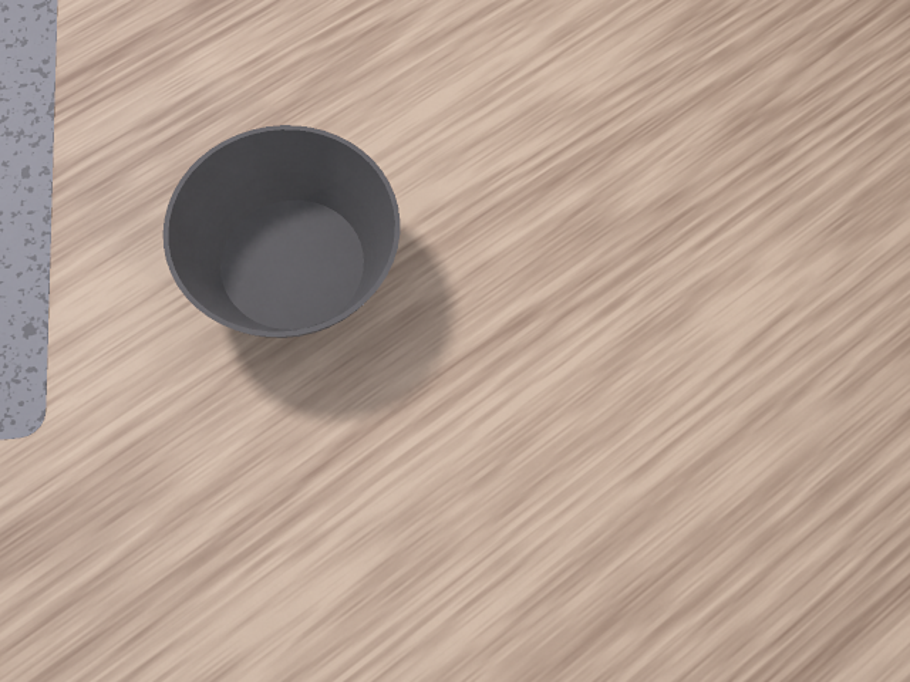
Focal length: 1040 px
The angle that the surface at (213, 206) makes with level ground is 66°.
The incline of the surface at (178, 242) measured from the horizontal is 70°.
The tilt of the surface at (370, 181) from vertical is 20°.
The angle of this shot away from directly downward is 21°.
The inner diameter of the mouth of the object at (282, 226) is 8.4 centimeters.
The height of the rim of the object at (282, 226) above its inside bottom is 3.2 centimeters.
